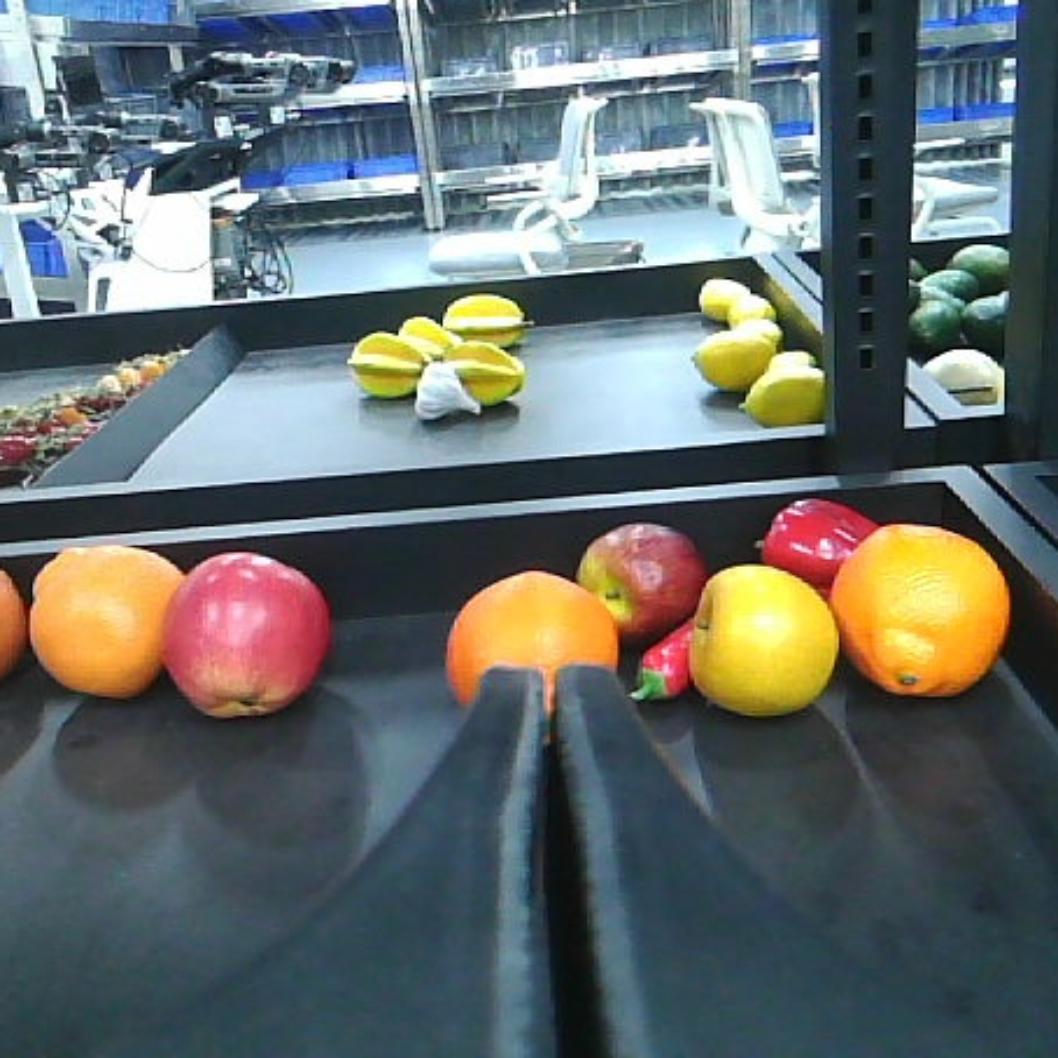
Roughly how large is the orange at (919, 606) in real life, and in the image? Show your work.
Actual span ≈ 9.4 cm
Edge pixels: (910, 692), (929, 525)
Span in pixels = √((929 - 910)² + (692 - 525)²) = 168 px
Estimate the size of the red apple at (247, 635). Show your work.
Actual span ≈ 9.4 cm
Edge pixels: (164, 635), (329, 635)
Span in pixels = 329 - 164 = 165 px
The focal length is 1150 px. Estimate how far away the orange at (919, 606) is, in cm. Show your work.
Distance from the camera = focal length × actual span / span in pixels = 1150 × 9.4 / 168 = 64.3 cm
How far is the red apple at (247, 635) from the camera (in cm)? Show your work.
Distance from the camera = focal length × actual span / span in pixels = 1150 × 9.4 / 165 = 65.5 cm
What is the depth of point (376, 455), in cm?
112.9
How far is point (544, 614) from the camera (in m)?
0.610
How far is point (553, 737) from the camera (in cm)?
10.1
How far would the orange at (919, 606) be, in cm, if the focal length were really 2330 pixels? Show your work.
Distance from the camera = focal length × actual span / span in pixels = 2330 × 9.4 / 168 = 130.4 cm
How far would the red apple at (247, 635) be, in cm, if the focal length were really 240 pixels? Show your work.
Distance from the camera = focal length × actual span / span in pixels = 240 × 9.4 / 165 = 13.7 cm
